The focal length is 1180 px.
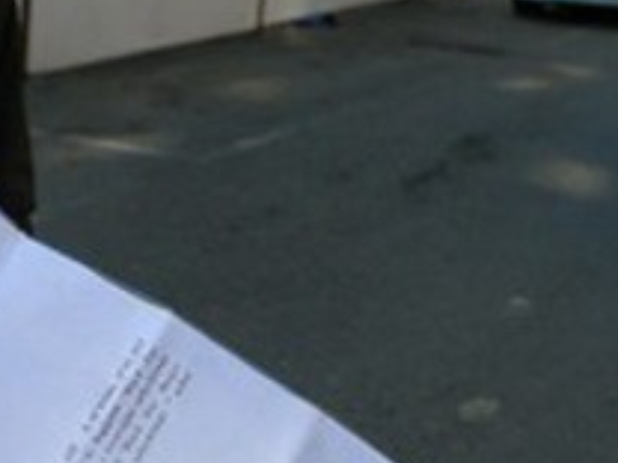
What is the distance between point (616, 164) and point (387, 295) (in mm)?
2606

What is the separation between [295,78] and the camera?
26.9 feet

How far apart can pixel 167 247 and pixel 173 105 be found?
2.52m

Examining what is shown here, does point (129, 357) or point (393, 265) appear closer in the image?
point (129, 357)

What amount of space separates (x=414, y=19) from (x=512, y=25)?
924 mm

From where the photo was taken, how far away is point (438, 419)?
3.58 metres

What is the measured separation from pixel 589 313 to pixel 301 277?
1.10 m

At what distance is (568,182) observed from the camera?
20.4ft

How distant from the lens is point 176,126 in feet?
22.0

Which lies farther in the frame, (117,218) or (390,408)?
(117,218)

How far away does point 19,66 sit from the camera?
6.46 feet

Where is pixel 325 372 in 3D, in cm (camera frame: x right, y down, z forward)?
(5, 45, 384)

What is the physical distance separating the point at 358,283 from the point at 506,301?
0.57 meters

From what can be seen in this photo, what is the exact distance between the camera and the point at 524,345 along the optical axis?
4.16 m

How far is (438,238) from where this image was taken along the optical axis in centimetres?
517

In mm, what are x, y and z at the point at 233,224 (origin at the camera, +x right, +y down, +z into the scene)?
(-331, -34, 5153)

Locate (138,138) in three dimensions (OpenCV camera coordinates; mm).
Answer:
(-932, -513, 6410)

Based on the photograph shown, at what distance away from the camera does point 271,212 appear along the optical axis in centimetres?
534

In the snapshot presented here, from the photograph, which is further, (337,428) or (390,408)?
(390,408)

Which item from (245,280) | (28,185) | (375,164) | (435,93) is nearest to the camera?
(28,185)

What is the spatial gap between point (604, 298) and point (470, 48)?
212 inches

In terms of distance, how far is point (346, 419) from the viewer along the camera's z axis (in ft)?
11.6

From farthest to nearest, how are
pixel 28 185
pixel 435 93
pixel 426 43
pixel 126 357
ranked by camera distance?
pixel 426 43 → pixel 435 93 → pixel 28 185 → pixel 126 357
